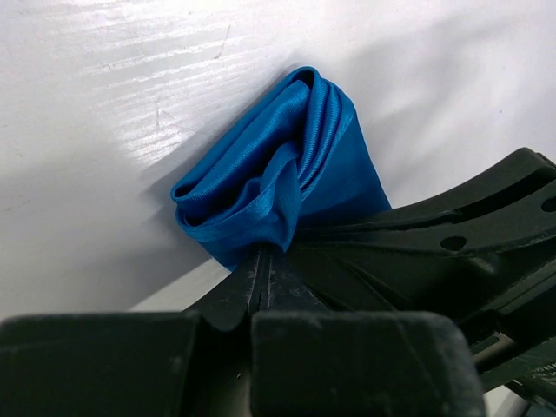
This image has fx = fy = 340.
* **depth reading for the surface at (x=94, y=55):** 9.2cm
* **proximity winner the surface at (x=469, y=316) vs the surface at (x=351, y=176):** the surface at (x=469, y=316)
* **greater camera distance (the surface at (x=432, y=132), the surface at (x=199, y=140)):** the surface at (x=432, y=132)
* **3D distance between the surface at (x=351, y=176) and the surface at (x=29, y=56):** 12.3cm
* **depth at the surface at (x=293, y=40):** 13.2cm
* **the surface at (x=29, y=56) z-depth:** 8.4cm
